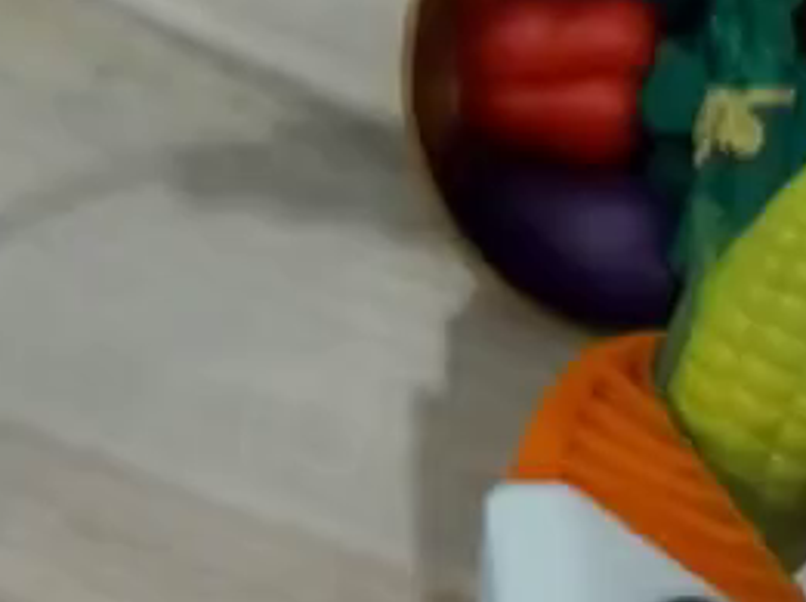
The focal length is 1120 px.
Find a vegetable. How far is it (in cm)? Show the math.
Position in the image: (554, 32)
Edges: (462, 48), (638, 83)
Size in pixels = √((638 - 462)² + (83 - 48)²) = 179 px
True size ≈ 5.3 cm
Depth = focal length × true size / size in pixels = 1120 × 5.3 / 179 = 33.2 cm
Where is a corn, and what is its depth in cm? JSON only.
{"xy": [789, 325], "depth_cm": 16.5}
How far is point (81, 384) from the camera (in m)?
0.378
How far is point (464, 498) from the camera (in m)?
0.386
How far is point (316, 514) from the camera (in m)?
0.381
